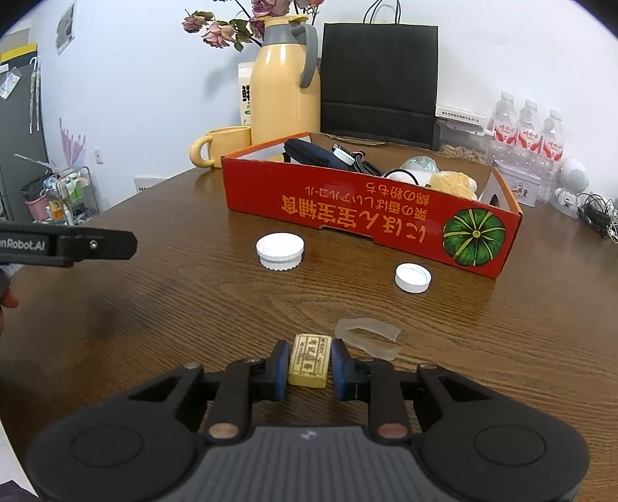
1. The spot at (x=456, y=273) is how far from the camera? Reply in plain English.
I'd estimate 24.6 cm.
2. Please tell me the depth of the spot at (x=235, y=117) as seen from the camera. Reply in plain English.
Maybe 77.4 cm.
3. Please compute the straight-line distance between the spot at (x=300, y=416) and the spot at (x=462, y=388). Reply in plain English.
9.4 cm
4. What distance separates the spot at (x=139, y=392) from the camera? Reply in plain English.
It's 6.7 cm away.
